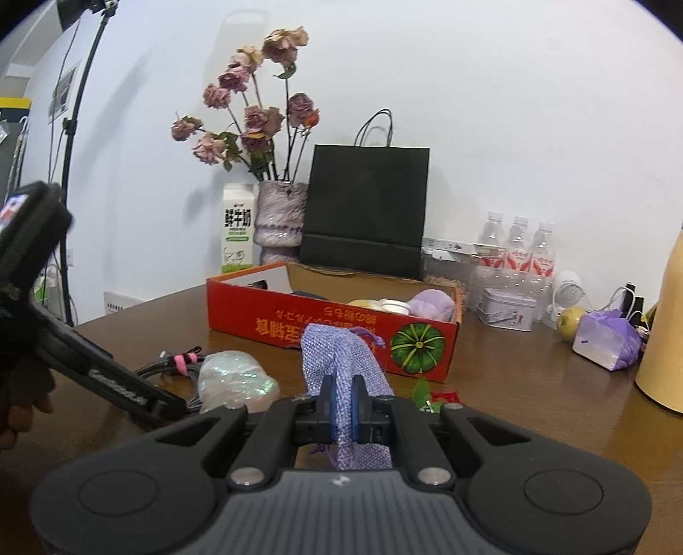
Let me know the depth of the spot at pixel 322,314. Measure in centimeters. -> Estimated at 35.6 centimeters.
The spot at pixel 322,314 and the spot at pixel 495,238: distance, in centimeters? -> I get 48.4 centimeters.
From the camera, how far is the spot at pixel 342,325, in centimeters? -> That's 35.2 centimeters.
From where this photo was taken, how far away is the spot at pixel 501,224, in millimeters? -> The camera is 632 millimeters from the spot at pixel 501,224.
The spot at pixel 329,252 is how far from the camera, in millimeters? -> It's roughly 659 millimeters from the lens.
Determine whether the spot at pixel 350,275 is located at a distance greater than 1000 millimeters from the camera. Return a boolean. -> False
